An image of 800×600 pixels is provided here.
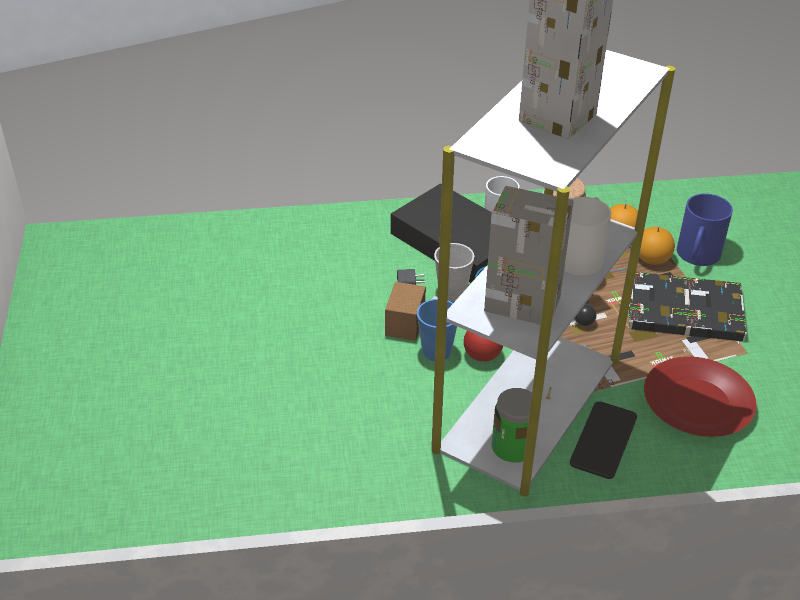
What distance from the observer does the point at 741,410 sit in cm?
181.3

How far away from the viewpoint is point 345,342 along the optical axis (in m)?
1.945

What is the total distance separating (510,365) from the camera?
189.5 centimetres

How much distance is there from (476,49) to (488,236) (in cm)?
235.9

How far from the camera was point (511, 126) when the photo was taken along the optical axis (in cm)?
142.0

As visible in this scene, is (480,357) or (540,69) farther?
(480,357)

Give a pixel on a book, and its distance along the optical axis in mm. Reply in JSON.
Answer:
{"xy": [687, 307], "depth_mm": 1990}

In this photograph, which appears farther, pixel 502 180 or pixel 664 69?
pixel 502 180

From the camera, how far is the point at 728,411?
182.2 cm

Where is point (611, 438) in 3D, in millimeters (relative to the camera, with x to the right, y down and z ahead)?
(338, 222, 1771)

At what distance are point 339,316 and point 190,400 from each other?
317 millimetres

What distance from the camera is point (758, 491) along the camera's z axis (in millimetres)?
1559

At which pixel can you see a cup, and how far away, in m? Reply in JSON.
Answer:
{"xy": [457, 269], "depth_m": 1.965}

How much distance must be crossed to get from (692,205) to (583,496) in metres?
0.692

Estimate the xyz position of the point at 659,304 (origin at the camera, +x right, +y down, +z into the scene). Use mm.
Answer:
(468, 8, 1995)

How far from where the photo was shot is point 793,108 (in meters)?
3.982

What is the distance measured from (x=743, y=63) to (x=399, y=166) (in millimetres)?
1487

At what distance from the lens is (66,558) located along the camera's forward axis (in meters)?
1.467
